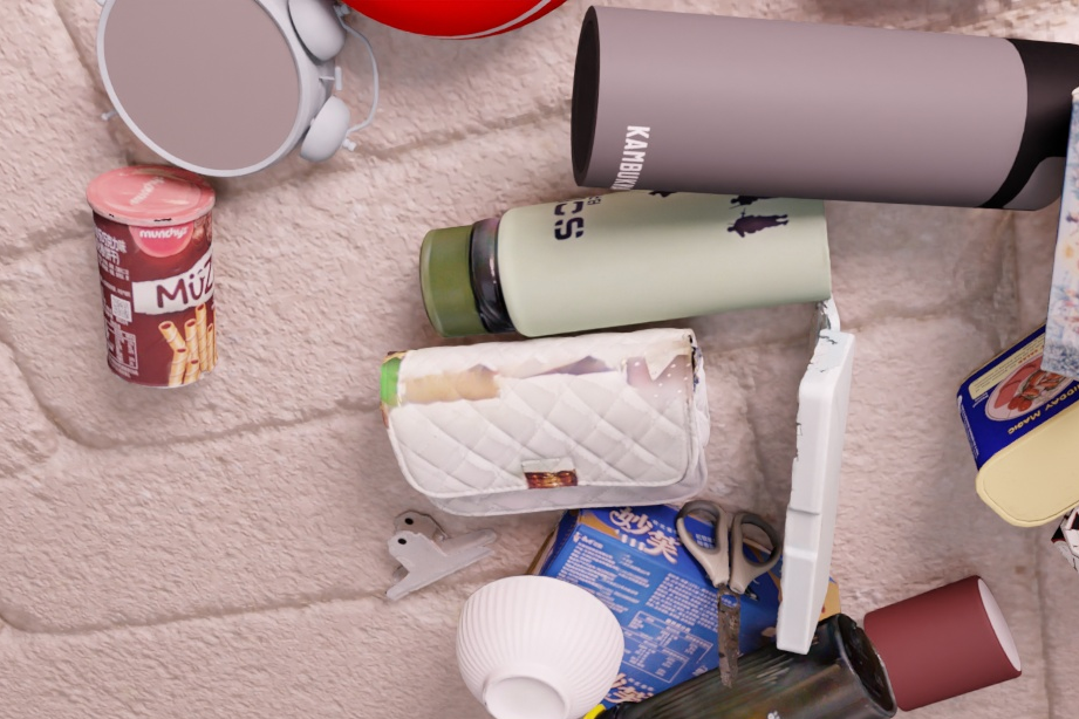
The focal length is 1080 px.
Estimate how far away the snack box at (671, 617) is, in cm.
77.9
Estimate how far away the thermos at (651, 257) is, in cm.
61.9
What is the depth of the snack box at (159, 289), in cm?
66.7
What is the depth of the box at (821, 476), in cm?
64.3
